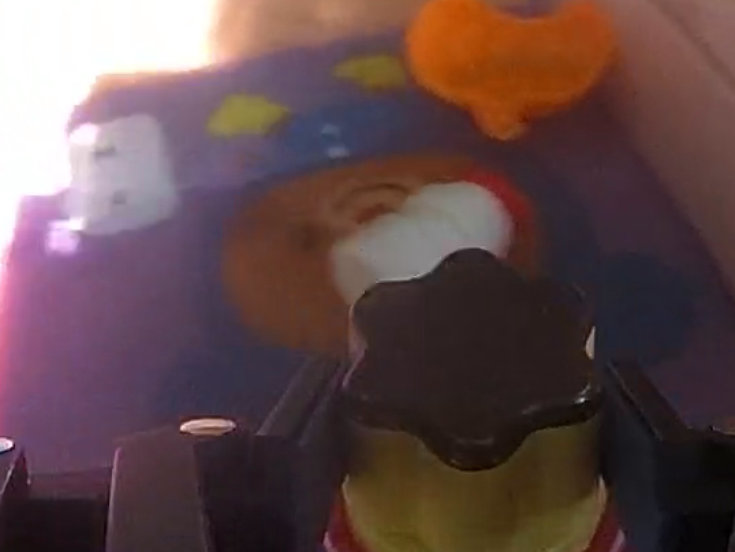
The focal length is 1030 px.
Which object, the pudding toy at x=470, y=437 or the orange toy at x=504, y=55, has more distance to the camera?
The orange toy
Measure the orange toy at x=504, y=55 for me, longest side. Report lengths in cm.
6.0 centimeters
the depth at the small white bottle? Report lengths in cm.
29.4 centimeters
